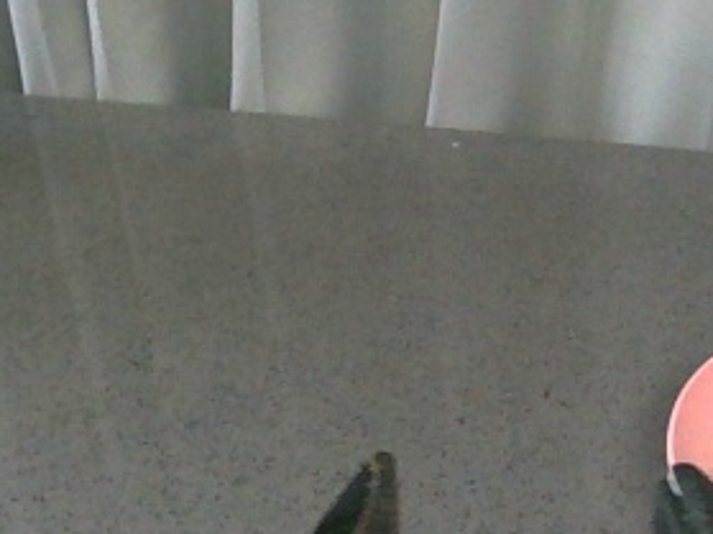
Which one is farther, camera-wise: the point at <456, 218> or the point at <336, 514>?
[A] the point at <336, 514>
[B] the point at <456, 218>
Answer:
B
Judging by depth only, is the point at <422, 289> nearer to the viewer than the point at <471, 65>?
[A] Yes
[B] No
Answer:
A
What is the distance between the point at <471, 65> and the point at <315, 267>, measured point to point?
[A] 62.9 inches
[B] 16.7 inches
[C] 32.4 inches
[D] 8.6 inches
Answer:
D
How far away from the viewer does the point at <420, 215> sit?
[A] 39.6 inches
[B] 94.4 inches
[C] 25.6 inches
[D] 61.1 inches
Answer:
C
Please tell me the depth of the point at <553, 282> as seen from the camera.
[A] 96.5 inches
[B] 46.8 inches
[C] 198.9 inches
[D] 22.7 inches
Answer:
D
The point at <456, 218> from the point at <422, 289>, distance?
[A] 6.1 inches
[B] 3.6 inches
[C] 2.1 inches
[D] 1.2 inches
Answer:
B
Give the depth of the point at <315, 267> relative to the camera.
[A] 34.2 inches
[B] 23.7 inches
Answer:
B
Give the 3D distance separating the point at <553, 282> and the point at <336, 514>.
[A] 10.1 inches
[B] 19.8 inches
[C] 38.7 inches
[D] 5.2 inches
Answer:
B
